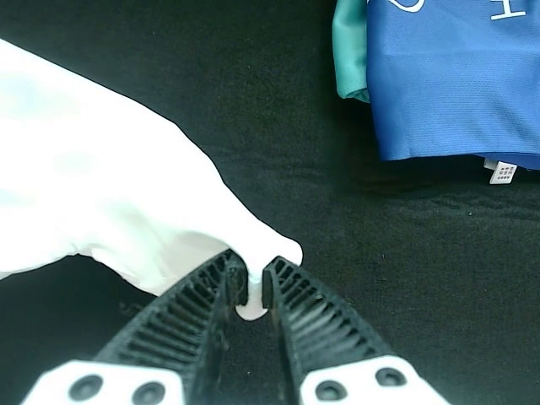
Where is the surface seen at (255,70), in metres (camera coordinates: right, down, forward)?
(-0.007, -0.085, 0.258)

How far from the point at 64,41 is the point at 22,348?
0.18 metres

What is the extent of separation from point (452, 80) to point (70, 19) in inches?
9.38

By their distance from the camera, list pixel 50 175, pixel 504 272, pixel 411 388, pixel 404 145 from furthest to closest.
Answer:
pixel 504 272
pixel 404 145
pixel 50 175
pixel 411 388

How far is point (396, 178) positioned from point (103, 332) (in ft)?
0.68

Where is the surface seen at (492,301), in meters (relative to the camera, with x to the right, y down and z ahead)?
(0.149, 0.069, 0.254)

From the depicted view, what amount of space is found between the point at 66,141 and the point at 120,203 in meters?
0.04

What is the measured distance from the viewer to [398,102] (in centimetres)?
21.9

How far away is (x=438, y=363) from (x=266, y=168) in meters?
0.16

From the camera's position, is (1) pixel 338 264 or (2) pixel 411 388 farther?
(1) pixel 338 264

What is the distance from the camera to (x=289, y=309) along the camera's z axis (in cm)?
10.1

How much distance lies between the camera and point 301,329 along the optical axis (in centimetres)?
9.3

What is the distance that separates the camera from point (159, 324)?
3.67 inches

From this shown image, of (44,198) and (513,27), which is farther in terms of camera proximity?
(513,27)

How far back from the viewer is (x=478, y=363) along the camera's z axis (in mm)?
246

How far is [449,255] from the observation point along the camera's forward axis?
0.837 ft

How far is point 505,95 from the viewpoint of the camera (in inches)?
8.68

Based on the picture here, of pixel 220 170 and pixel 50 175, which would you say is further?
pixel 220 170

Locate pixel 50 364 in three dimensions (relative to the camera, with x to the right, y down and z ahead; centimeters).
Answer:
(-12.0, 9.3, 21.4)

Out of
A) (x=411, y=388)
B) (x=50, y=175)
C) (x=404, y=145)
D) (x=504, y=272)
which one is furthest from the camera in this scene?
(x=504, y=272)

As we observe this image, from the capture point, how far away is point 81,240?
0.550ft

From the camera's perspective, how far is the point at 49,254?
16.9cm

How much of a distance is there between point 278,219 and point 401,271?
87 mm
